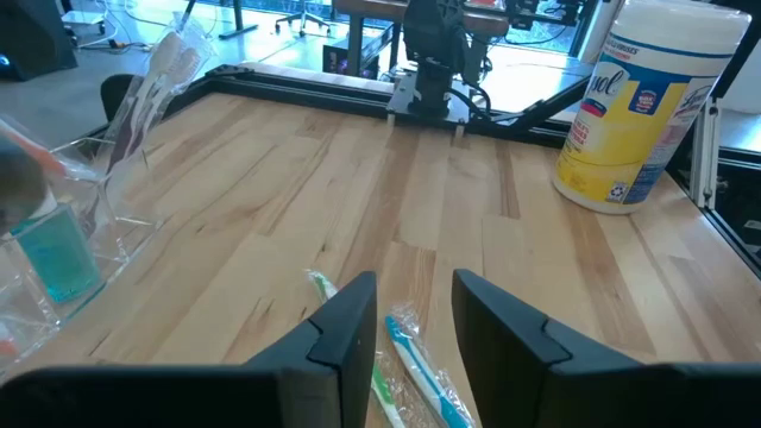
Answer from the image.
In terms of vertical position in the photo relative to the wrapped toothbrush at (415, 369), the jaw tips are further up.
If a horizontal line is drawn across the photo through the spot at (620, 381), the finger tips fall above it.
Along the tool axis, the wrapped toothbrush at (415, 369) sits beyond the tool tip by 11.3 centimeters.
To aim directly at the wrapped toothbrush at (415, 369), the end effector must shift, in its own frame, down.
